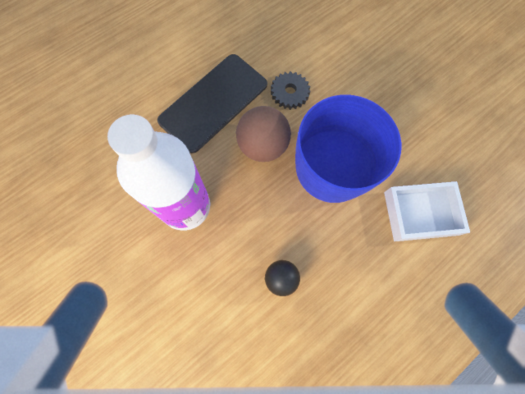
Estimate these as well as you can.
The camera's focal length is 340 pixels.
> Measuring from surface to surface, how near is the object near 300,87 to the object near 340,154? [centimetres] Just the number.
4
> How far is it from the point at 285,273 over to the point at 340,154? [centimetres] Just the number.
17
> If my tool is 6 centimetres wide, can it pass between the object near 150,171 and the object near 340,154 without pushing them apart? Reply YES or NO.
YES
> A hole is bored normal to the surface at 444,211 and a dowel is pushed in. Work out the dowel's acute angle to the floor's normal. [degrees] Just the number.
0
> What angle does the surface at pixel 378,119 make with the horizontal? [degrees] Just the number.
87
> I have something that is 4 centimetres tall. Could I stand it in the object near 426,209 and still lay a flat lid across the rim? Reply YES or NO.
NO
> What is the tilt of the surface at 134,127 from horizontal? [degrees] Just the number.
0
